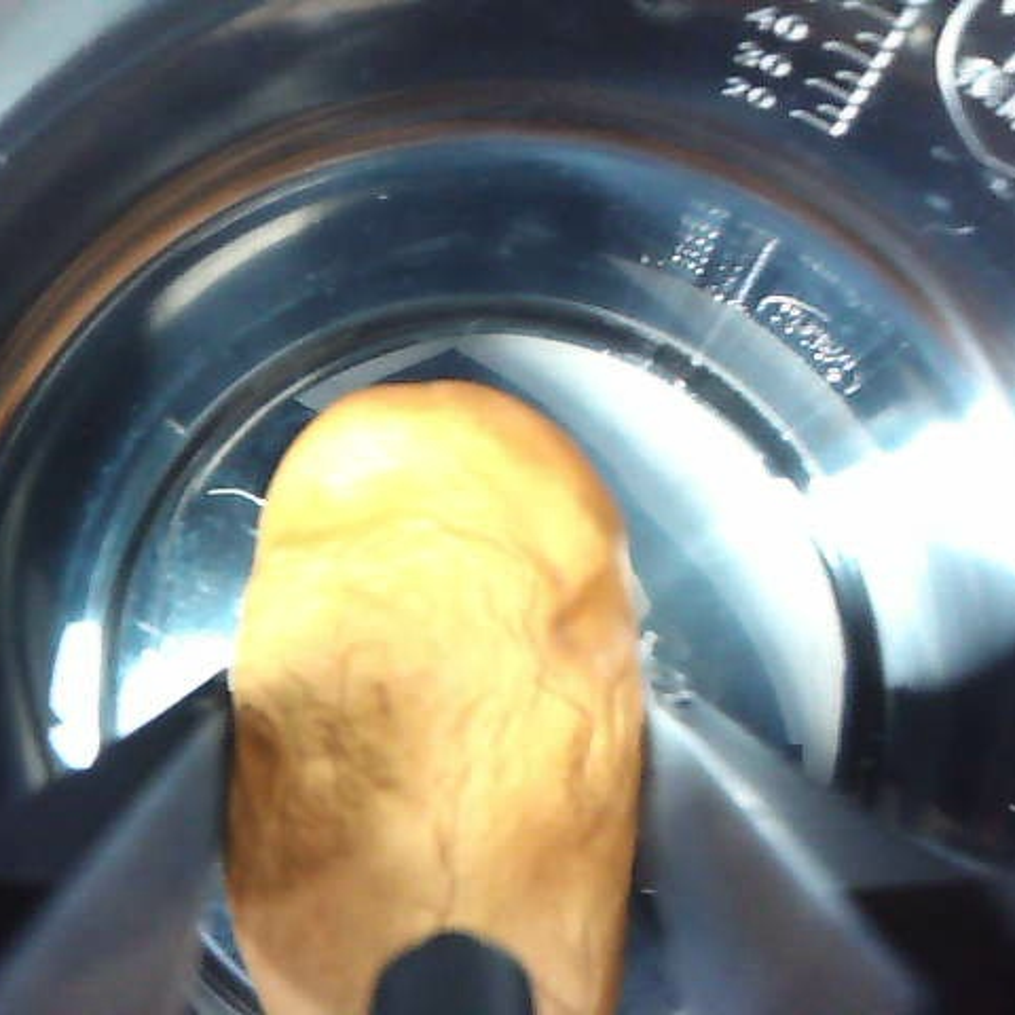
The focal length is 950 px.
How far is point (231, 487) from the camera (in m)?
0.194
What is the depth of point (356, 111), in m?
0.145
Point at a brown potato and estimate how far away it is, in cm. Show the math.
Position in the image: (436, 686)
Edges: (435, 383), (435, 931)
Size in pixels = 931 - 383 = 548 px
True size ≈ 6.4 cm
Depth = focal length × true size / size in pixels = 950 × 6.4 / 548 = 11.1 cm
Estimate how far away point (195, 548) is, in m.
0.193
